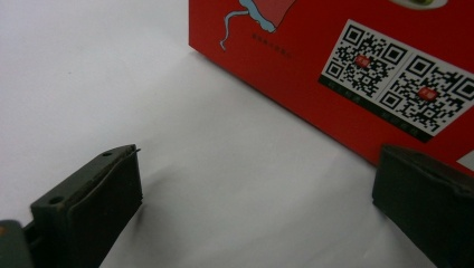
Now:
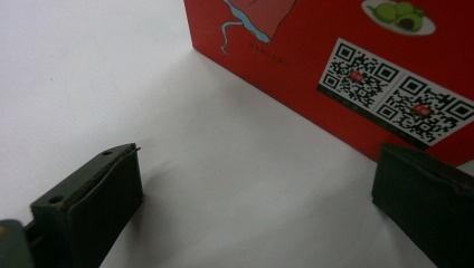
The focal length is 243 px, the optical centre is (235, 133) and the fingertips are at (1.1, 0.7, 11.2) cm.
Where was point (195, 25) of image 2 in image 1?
[195, 19]
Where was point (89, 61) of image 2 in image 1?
[104, 56]
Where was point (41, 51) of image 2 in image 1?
[58, 47]
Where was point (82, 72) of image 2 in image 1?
[97, 65]
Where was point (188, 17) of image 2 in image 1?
[190, 10]
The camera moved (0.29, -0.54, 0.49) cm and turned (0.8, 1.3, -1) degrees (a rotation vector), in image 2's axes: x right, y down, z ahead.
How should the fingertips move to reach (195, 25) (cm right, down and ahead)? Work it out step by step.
In image 1: (195, 19)
Lens distortion: small
Corrected for the turn = (195, 19) rotated by (-0.8, -1.3, 1) degrees = (192, 22)
Disparity in x = 192 - 195 = -3 px, too small to triangulate
Estimated depth ≈ 10.8 cm
Right of the camera = (x - centre x) × depth / focal length = (195 - 235) × 10.8 / 243 = -1.8 cm
Down from the camera = (y - centre y) × depth / focal length = (25 - 133) × 10.8 / 243 = -4.8 cm
From the fingertips = (right, down, depth) - fingertips = (-1.8, -4.8, 10.8) - (1.1, 0.7, 11.2) = (-2.9, -5.5, -0.4) cm
Between the fingers? no
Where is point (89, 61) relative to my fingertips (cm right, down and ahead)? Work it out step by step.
In image 1: (104, 56)
Lens distortion: small
Corrected for the turn = (104, 56) rotated by (-0.8, -1.3, 1) degrees = (99, 56)
Disparity in x = 99 - 89 = 10 px
Pixels from centre = 99 - 235 = -136 px
Depth = (focal length × move right - pixels from centre × move ahead) / disparity = (243 × 0.29 - (-136) × 0.49) / 10 = (70.47 - (-66.64)) / 10 = 137.11 / 10 = 13.7 cm
Right of the camera = (x - centre x) × depth / focal length = (89 - 235) × 13.7 / 243 = -8.2 cm
Down from the camera = (y - centre y) × depth / focal length = (61 - 133) × 13.7 / 243 = -4.1 cm
From the fingertips = (right, down, depth) - fingertips = (-8.2, -4.1, 13.7) - (1.1, 0.7, 11.2) = (-9.3, -4.8, 2.5) cm
Between the fingers? no
